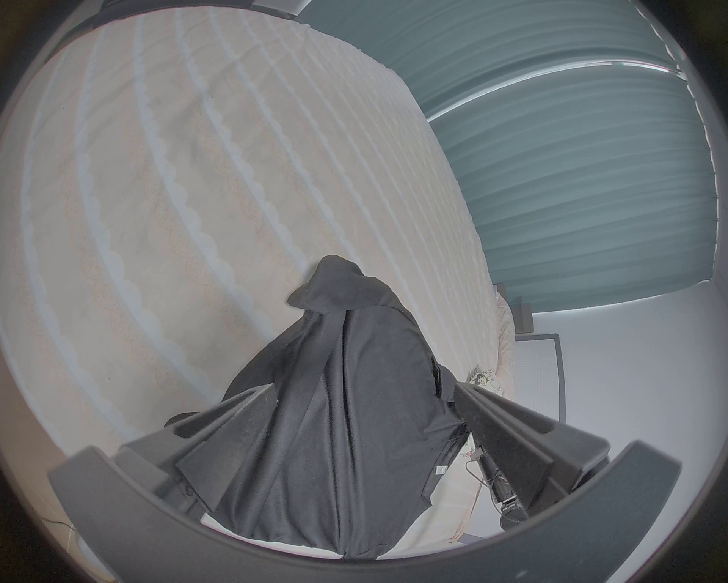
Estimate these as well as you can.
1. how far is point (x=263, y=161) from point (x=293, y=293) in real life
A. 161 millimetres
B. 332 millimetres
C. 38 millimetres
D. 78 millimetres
A.
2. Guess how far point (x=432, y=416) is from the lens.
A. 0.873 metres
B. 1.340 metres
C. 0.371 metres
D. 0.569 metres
C.
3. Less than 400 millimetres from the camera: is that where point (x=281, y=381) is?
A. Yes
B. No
A.
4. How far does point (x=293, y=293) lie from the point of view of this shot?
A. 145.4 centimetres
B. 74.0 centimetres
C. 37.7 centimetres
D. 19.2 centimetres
D.
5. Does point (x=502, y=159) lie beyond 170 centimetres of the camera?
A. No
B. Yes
A.
